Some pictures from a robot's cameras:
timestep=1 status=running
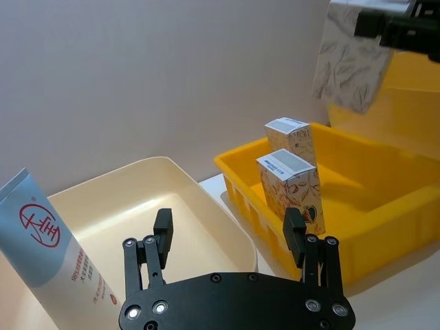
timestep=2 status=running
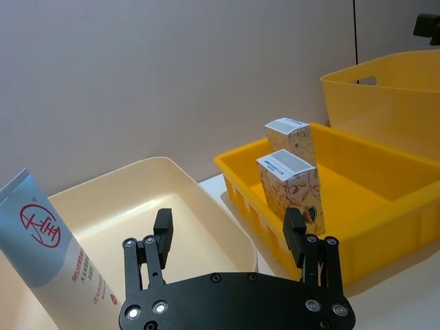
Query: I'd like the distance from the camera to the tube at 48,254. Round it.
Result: 0.19 m
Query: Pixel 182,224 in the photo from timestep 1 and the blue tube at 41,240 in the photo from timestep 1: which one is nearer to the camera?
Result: the blue tube at 41,240 in the photo from timestep 1
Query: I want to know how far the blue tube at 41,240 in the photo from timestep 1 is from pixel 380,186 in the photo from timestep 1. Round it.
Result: 0.36 m
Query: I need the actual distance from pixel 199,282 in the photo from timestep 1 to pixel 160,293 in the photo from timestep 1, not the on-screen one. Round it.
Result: 0.02 m
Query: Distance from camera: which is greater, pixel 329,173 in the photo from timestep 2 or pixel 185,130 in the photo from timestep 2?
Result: pixel 185,130 in the photo from timestep 2
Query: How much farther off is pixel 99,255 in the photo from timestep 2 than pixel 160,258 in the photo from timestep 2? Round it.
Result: 0.23 m
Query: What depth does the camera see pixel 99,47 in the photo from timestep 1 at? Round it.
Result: 0.39 m
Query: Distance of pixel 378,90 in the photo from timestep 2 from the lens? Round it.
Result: 0.38 m
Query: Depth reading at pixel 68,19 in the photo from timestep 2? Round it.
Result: 0.37 m
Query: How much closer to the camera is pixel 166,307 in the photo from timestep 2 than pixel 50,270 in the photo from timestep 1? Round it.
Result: 0.07 m
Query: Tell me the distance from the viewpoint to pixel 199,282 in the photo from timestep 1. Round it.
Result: 0.13 m
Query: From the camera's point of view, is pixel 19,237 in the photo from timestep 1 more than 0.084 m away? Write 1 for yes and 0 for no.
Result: 1
